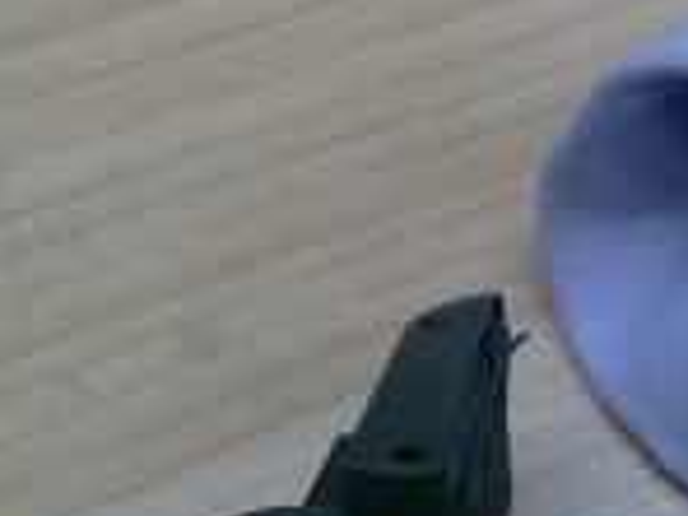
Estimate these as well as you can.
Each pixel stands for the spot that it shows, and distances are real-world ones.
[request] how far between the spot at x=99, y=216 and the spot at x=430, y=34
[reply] 5.5 cm.
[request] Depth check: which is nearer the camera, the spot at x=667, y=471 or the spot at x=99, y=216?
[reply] The spot at x=667, y=471.
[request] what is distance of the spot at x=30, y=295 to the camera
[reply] 14.7 cm.
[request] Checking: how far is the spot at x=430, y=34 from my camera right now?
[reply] 15.9 cm.
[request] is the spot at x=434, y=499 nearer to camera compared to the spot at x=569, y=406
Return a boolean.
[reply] True
